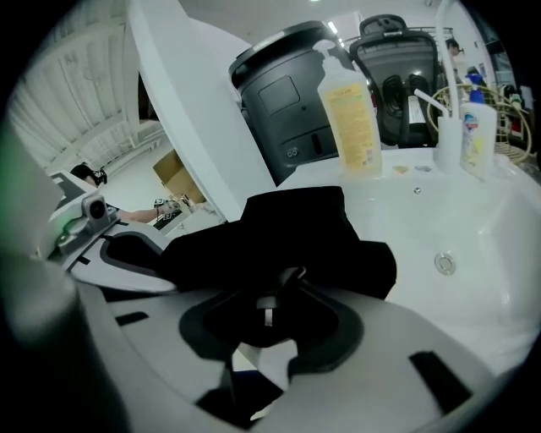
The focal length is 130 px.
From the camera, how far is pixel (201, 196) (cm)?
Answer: Pixel (201, 196) sits about 138.3 centimeters away.
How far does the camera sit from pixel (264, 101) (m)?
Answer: Roughly 0.449 meters.
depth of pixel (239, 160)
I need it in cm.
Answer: Approximately 49.8 centimeters.
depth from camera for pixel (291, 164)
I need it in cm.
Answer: It's roughly 59.0 centimeters from the lens.
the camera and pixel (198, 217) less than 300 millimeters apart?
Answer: no
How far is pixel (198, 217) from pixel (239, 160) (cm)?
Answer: Roughly 40.6 centimeters in a straight line.
